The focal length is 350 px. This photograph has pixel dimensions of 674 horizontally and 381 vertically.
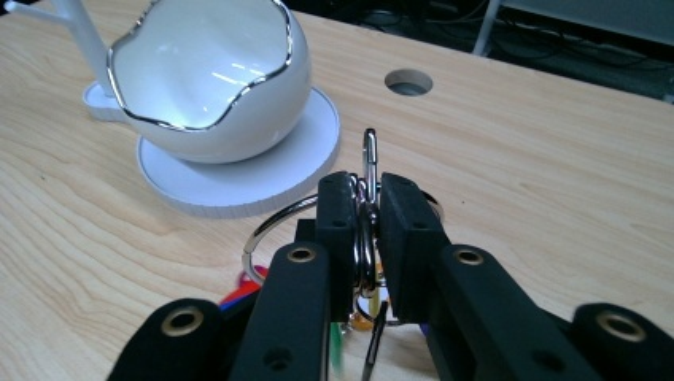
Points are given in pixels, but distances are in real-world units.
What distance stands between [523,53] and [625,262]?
5.683 ft

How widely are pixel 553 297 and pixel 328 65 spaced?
300 mm

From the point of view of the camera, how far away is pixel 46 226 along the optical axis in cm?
24.9

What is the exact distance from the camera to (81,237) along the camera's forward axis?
9.56 inches

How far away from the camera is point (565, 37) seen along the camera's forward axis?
5.647ft

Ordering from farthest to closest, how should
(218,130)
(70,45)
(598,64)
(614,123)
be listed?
1. (598,64)
2. (70,45)
3. (614,123)
4. (218,130)

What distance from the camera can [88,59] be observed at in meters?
0.299

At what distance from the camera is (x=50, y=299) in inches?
8.43

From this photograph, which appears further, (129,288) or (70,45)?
(70,45)

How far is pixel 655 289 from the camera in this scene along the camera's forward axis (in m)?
0.213

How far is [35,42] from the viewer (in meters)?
0.425

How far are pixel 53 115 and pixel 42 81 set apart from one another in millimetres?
72

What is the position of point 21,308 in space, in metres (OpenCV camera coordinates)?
(-0.194, 0.073, 0.211)

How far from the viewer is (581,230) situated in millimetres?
239

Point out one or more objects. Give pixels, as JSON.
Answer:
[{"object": "metal rings", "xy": [369, 167]}]

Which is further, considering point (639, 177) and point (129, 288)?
point (639, 177)

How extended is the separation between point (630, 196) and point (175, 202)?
339mm

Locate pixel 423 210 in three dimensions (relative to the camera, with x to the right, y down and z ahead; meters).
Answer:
(0.021, 0.005, 0.085)
